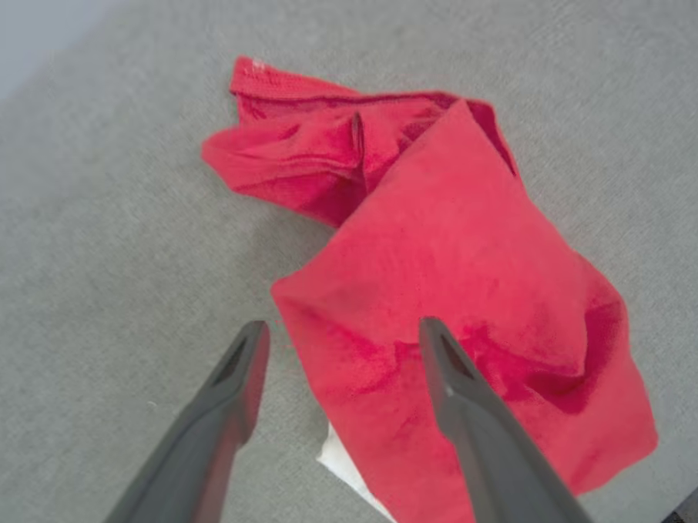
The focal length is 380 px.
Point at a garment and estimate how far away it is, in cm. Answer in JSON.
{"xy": [459, 270], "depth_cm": 13.6}
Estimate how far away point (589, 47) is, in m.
0.223
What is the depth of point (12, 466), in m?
0.200
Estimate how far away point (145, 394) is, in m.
0.202
